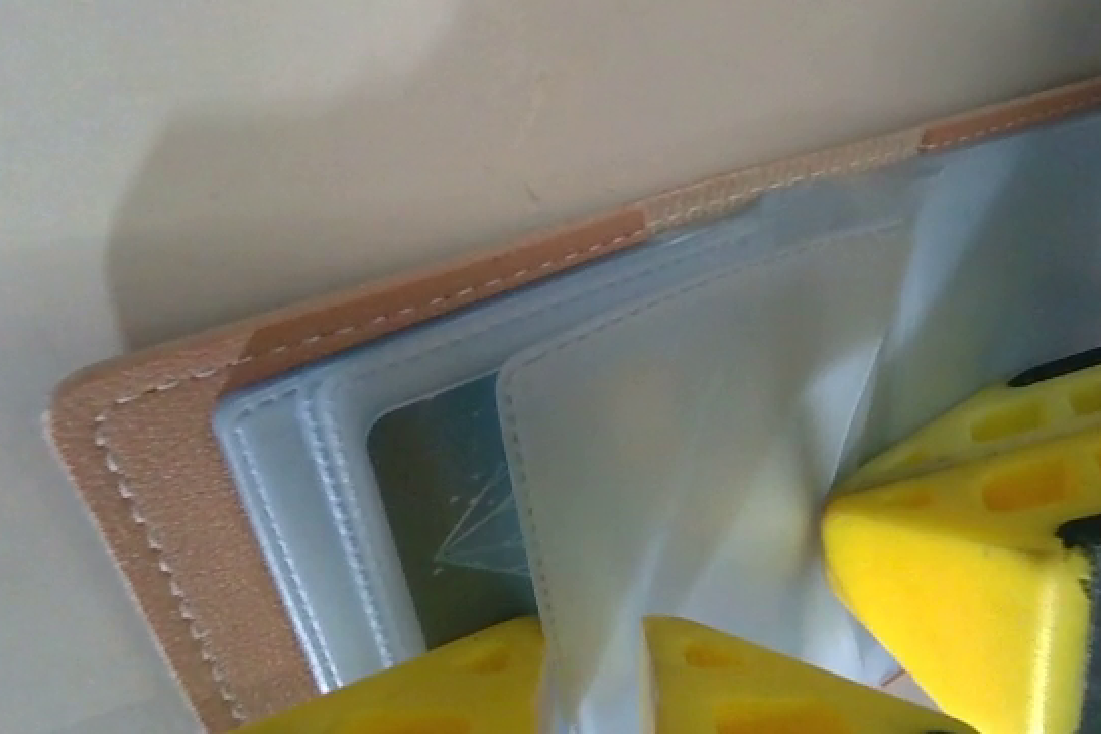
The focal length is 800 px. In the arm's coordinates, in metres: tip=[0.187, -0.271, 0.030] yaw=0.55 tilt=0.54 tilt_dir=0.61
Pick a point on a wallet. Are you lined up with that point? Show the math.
Wallet: pixel (589, 424)
Spot straight below the gripper: (569, 623)
Offset right in the picture ≈ 0.004 m
Offset up in the picture ≈ 0.026 m
Picture right, in the arm's axes = (cos(yaw), sin(yaw)) = (cos(0.55), sin(0.55)) = (0.853, 0.523)
Picture up, in the arm's axes = (-sin(yaw), cos(yaw)) = (-0.523, 0.853)
Move = offset right × picture right + offset up × picture up = 0.004 × (0.853, 0.523) + 0.026 × (-0.523, 0.853) = (-0.010, 0.024) m
New position = tip + move = (0.187, -0.271) + (-0.010, 0.024) = (0.177, -0.247) m
Distance to move = √((-0.010)² + 0.024²) = 0.026 m
Lined up (within 0.02 m)? 0.026 ≥ 0.02, so no
